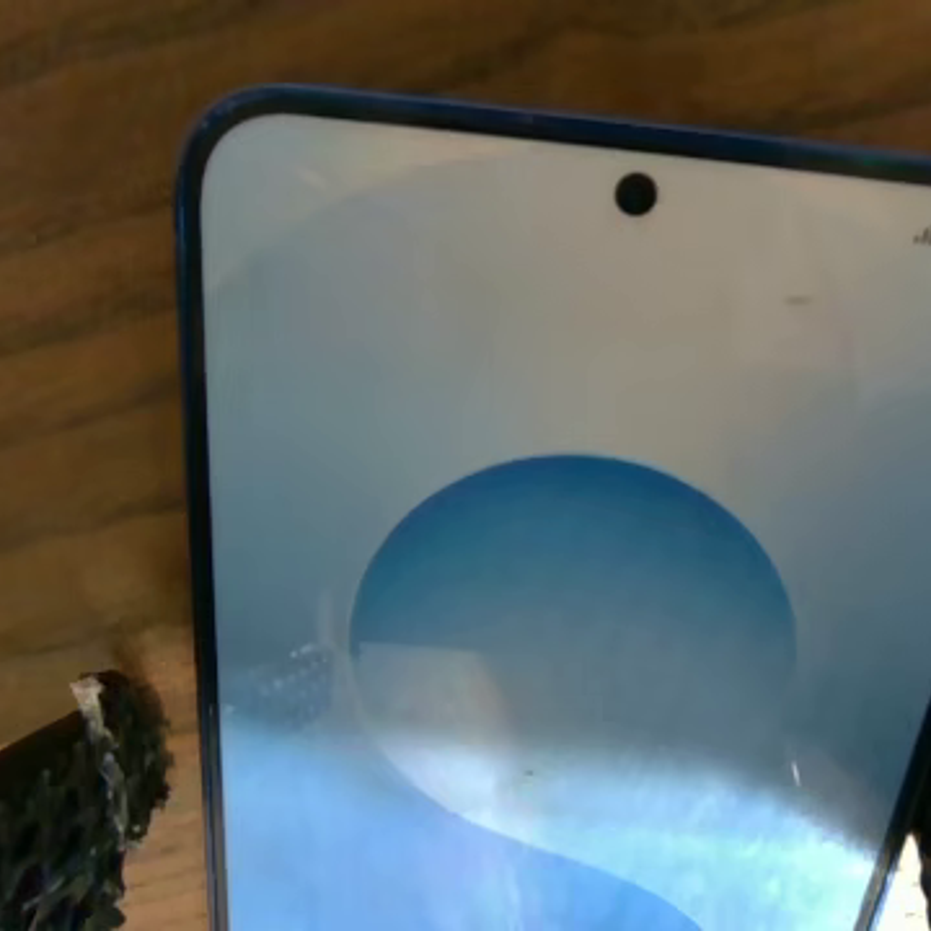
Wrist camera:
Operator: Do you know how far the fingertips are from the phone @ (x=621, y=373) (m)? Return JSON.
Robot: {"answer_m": 0.047}
